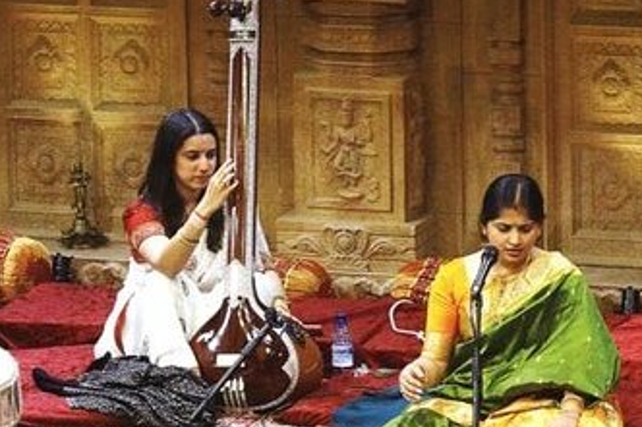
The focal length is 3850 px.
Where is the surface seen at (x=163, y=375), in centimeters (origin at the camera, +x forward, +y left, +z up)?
(1307, 53, -55)

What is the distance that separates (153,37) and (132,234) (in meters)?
2.17

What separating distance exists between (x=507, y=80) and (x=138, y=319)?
2222 mm

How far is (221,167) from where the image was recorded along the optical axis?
42.7 feet

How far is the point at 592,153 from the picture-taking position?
1476 centimetres

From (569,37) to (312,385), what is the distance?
2165 mm

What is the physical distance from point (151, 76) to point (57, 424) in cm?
264

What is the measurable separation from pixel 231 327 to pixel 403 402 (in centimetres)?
64

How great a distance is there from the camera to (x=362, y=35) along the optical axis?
1475 centimetres

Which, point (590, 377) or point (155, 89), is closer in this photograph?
point (590, 377)

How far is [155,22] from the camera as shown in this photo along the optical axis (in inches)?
600

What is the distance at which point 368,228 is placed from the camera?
1481 cm

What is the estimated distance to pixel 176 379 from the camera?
1306cm

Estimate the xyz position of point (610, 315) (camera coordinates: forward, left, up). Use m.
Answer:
(14.39, -1.08, -0.38)

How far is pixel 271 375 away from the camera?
13.1m

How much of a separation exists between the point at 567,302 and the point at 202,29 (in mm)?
3259

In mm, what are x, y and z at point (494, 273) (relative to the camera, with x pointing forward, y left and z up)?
(12437, -559, -194)

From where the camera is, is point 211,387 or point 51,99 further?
point 51,99

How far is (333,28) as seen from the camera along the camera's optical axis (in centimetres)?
1479

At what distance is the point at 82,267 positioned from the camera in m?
15.2
